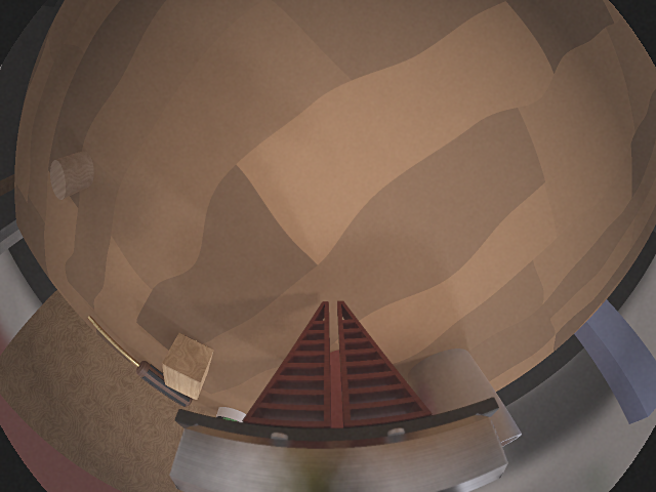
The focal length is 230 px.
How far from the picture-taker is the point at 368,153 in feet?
0.314

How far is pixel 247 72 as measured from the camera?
0.255 ft

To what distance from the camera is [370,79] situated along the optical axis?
0.262 ft

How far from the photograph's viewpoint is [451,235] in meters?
0.113

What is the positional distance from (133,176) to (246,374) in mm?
183

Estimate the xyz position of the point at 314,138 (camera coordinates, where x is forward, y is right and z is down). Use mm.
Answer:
(93, -6, -46)

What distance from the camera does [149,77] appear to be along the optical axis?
7.2cm

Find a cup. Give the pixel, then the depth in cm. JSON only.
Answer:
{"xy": [458, 387], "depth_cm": 12.5}

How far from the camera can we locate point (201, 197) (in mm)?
105

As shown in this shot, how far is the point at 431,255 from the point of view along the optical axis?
12.0 centimetres

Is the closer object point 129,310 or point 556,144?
point 556,144

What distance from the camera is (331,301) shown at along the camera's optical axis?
0.135m

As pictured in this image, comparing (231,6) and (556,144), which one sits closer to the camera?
(231,6)

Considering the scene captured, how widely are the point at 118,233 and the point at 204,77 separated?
11.9 centimetres

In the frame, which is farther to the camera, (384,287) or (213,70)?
(384,287)

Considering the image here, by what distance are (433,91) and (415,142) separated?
1.04 inches

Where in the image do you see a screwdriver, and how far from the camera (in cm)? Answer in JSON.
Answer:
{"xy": [149, 372], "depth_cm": 18.2}

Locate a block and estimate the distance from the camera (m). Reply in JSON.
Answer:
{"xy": [187, 366], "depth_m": 0.139}

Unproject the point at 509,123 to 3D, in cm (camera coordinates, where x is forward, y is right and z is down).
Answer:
(8.2, 9.4, -6.3)
